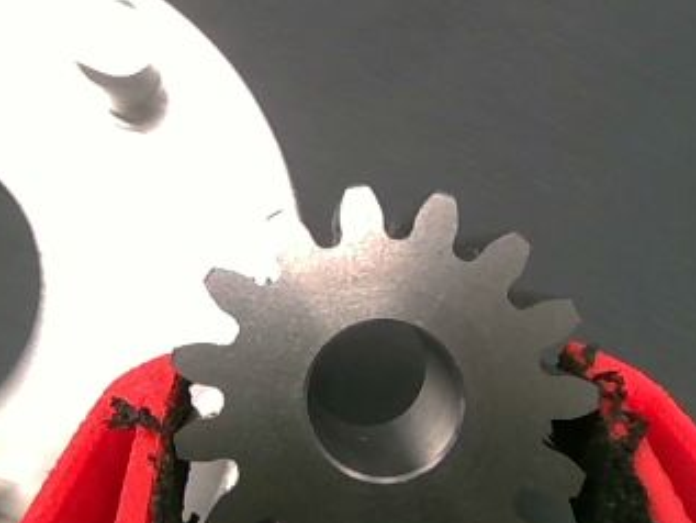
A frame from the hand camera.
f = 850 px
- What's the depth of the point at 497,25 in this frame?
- 0.179 m.
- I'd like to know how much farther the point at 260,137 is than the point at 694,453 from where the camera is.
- 0.089 m.
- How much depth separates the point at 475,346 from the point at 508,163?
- 0.096 m.
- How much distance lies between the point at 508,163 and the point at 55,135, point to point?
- 0.092 m.
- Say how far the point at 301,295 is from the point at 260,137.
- 0.091 m.
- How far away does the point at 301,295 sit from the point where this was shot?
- 0.080 m.
